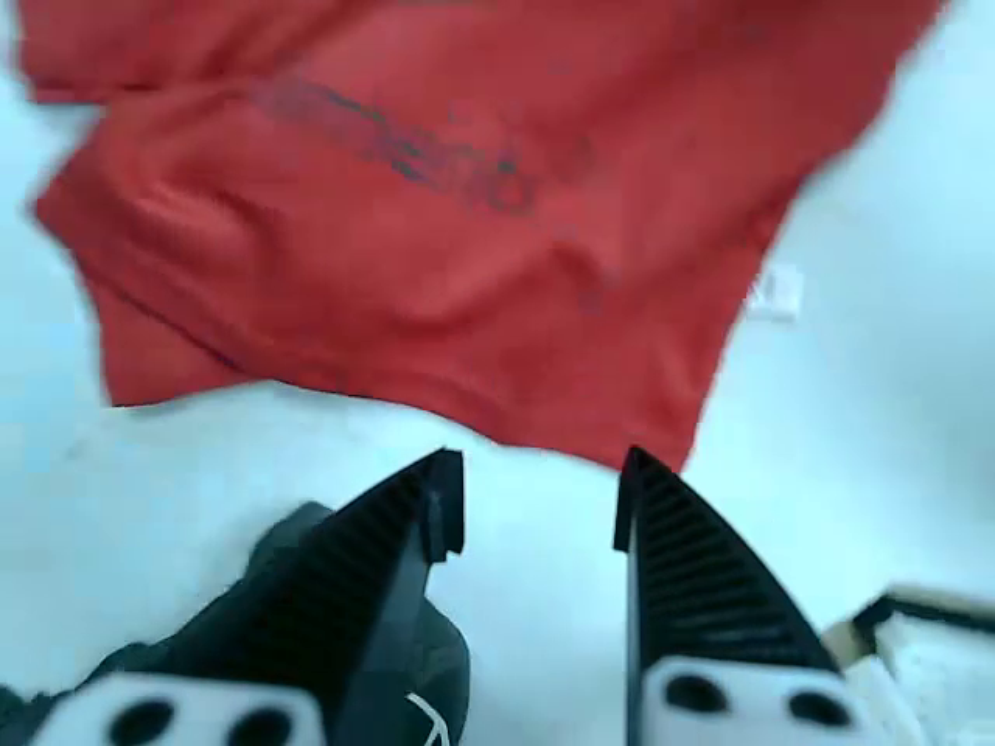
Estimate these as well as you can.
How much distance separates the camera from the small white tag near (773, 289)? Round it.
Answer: Depth: 8in.
